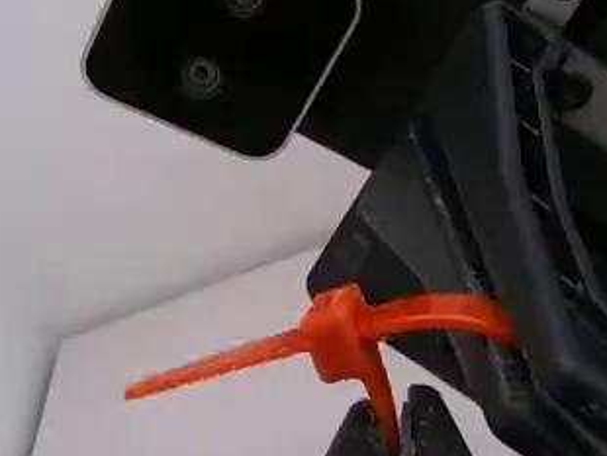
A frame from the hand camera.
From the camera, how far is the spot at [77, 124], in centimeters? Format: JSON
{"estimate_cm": 85.9}
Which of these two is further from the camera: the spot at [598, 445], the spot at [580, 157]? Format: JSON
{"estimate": "spot at [580, 157]"}
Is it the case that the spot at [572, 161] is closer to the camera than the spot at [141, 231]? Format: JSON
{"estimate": true}
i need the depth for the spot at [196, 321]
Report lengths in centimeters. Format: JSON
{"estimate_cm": 90.0}
